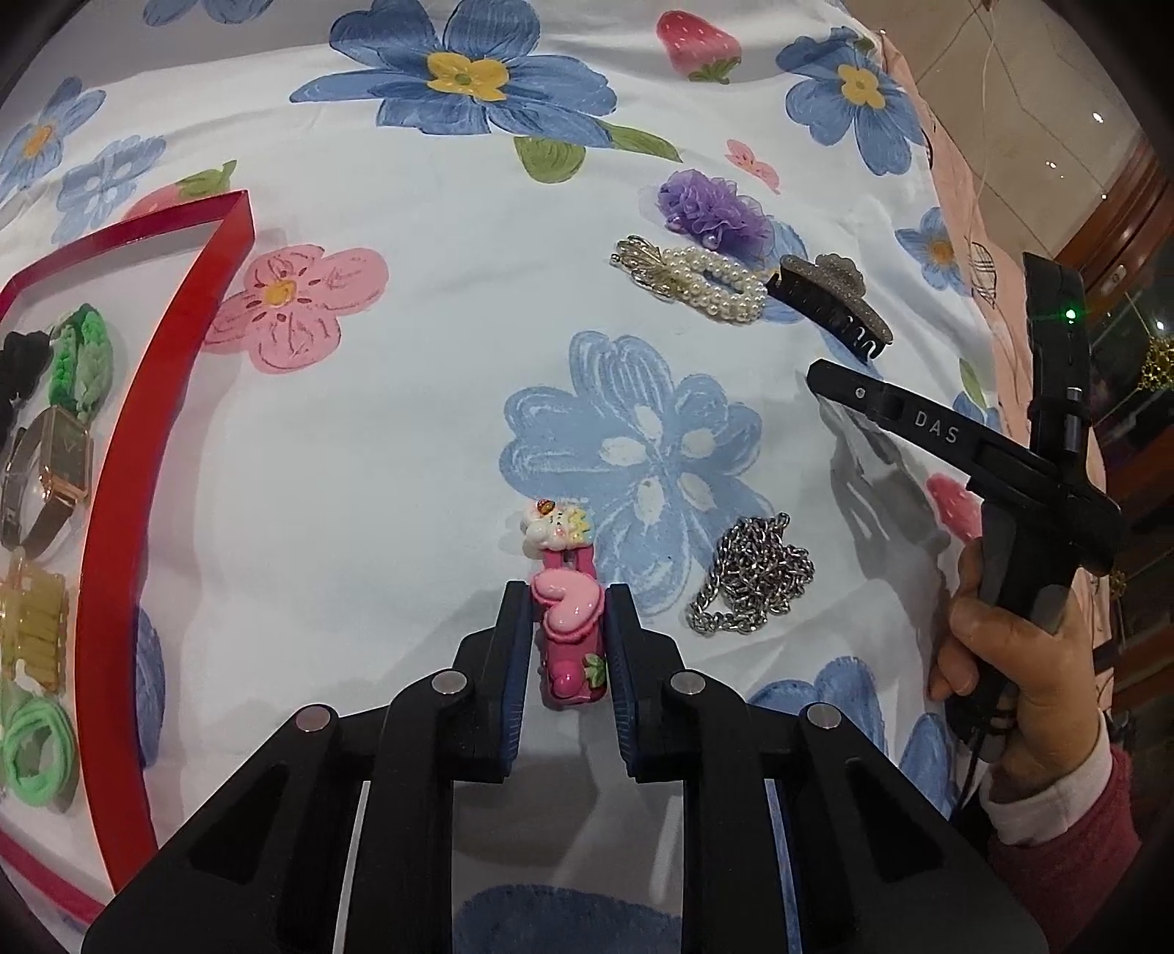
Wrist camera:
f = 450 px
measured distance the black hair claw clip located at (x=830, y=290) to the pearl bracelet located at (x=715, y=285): 82 millimetres
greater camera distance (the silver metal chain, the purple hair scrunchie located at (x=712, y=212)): The purple hair scrunchie
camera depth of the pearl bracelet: 230 millimetres
